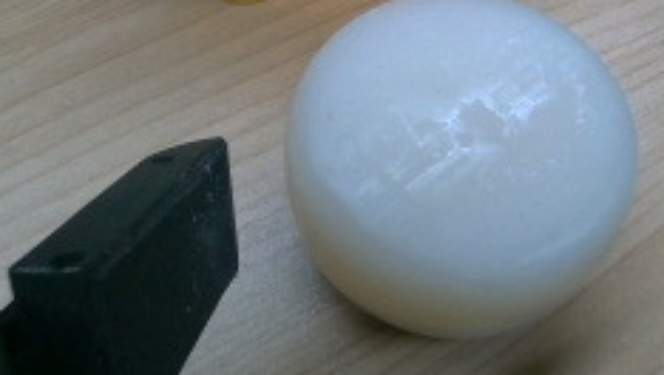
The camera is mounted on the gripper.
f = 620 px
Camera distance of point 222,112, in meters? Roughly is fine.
0.15
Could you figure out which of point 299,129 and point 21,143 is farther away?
point 21,143
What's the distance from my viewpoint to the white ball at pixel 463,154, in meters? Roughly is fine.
0.10
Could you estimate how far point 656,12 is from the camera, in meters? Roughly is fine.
0.16
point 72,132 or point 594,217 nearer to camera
point 594,217
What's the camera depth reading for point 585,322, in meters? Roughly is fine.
0.13
